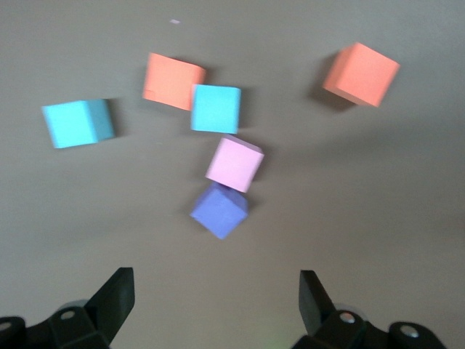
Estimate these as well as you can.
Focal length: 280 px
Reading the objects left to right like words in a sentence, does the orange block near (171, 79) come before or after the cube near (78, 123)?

After.

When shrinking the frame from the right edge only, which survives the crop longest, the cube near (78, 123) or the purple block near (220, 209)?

The cube.

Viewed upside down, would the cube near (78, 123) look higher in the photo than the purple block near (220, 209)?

No.

